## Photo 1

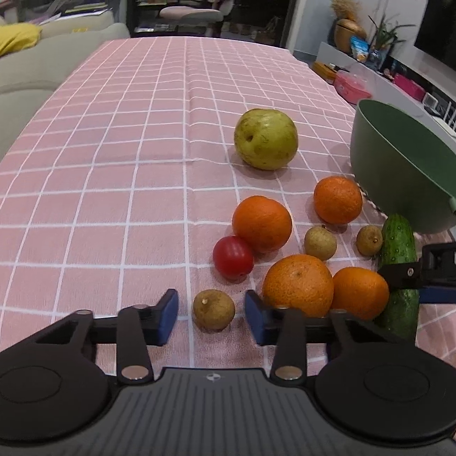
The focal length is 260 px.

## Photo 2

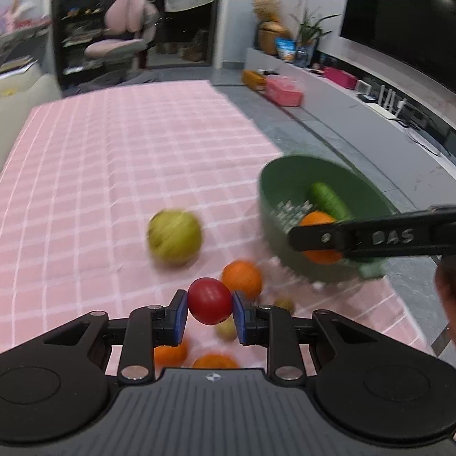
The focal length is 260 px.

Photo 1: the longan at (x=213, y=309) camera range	14.6 cm
